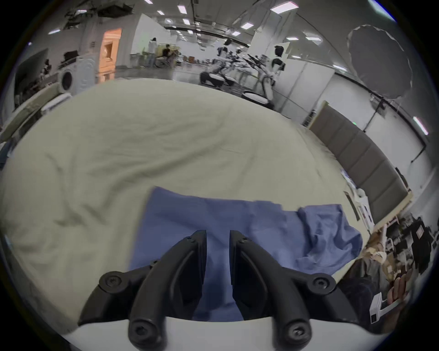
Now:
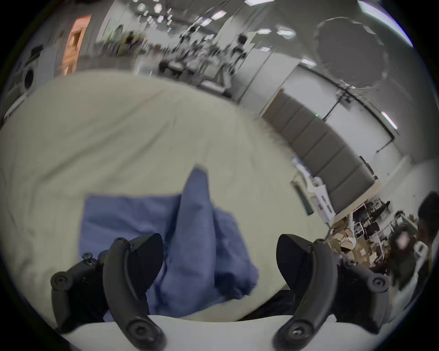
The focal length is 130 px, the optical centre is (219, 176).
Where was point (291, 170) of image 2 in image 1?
[342, 181]
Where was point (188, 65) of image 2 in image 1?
[228, 76]
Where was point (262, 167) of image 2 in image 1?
[325, 178]
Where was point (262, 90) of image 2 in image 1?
[302, 100]
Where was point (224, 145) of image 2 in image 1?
[299, 159]
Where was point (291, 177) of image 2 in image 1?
[343, 187]
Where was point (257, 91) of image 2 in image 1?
[297, 101]
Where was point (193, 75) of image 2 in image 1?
[233, 87]
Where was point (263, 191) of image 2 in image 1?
[330, 198]
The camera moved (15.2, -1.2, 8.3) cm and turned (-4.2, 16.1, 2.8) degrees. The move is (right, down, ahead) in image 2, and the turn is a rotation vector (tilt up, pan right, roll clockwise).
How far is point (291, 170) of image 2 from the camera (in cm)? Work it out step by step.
Match in image 1: (342, 181)
Lens distortion: too large to triangulate
Depth ≈ 59.8 cm
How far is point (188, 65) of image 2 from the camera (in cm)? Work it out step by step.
Match in image 1: (228, 76)
Lens distortion: too large to triangulate
Depth ≈ 345.7 cm
